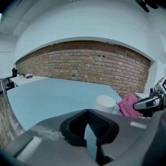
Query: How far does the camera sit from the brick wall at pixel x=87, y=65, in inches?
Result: 29 inches
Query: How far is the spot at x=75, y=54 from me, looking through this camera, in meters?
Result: 0.73 meters
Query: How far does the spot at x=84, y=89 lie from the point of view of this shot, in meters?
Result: 0.50 meters
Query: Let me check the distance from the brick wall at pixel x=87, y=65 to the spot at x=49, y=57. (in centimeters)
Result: 83 centimeters
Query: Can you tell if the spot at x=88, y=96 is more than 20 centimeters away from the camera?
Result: yep
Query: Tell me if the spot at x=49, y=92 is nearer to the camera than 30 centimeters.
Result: nope
